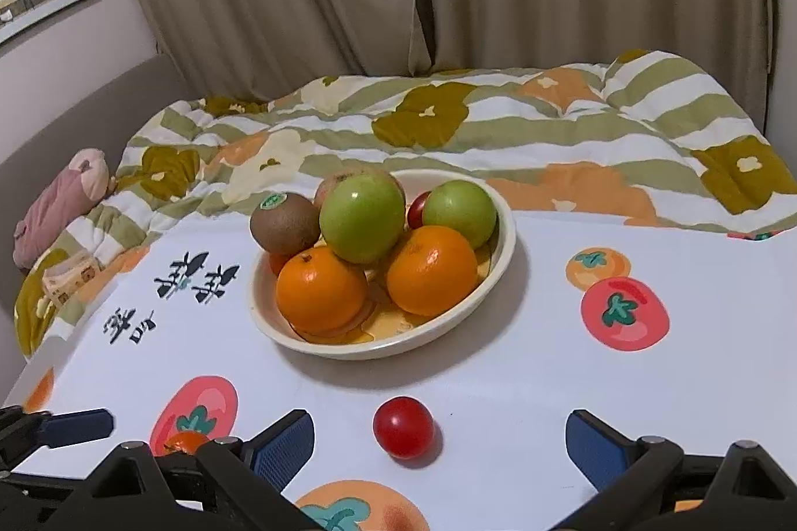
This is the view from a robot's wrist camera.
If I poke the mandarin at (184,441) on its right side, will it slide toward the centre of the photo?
no
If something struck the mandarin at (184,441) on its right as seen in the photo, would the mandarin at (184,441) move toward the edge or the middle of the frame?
the edge
